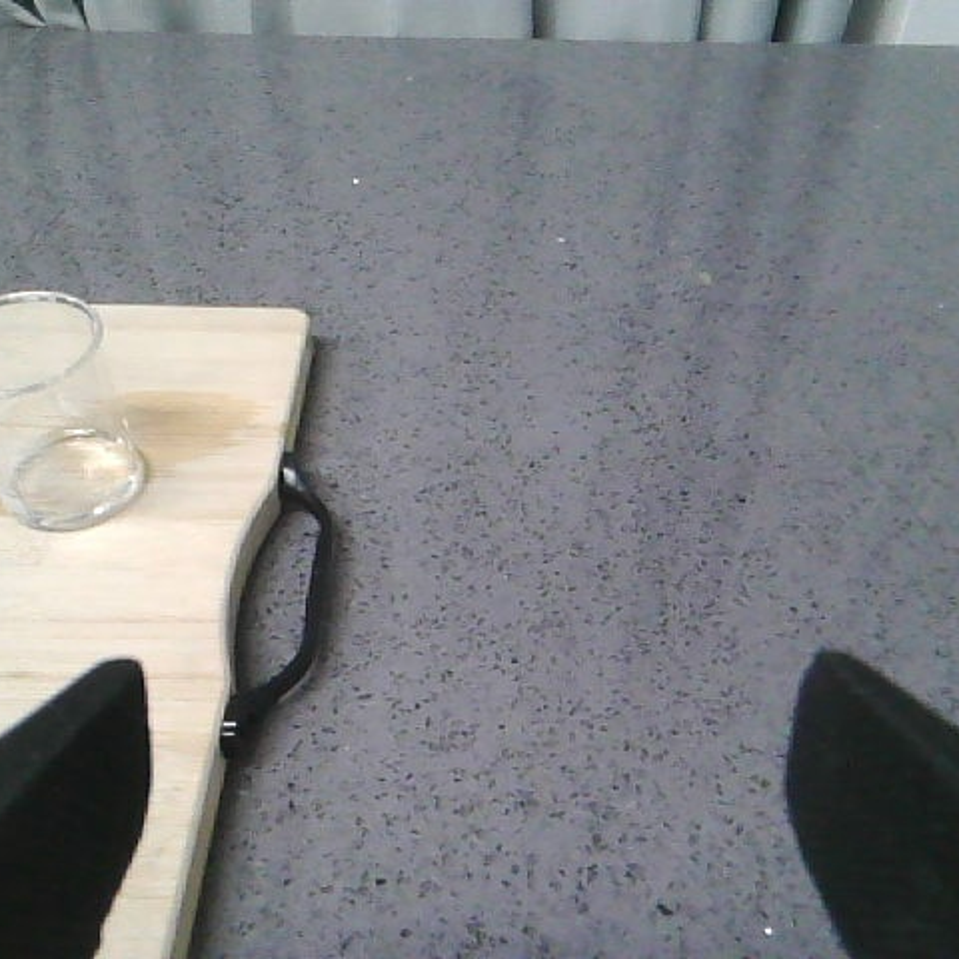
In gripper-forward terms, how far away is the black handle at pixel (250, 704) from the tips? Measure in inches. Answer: The black handle at pixel (250, 704) is 5.4 inches ahead.
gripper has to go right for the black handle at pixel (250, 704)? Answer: No.
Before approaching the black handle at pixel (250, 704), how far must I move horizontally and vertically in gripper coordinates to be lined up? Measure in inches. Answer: To line the gripper up with the black handle at pixel (250, 704) in its own frame, it should move 2.6 inches to the left and 3.6 inches down.
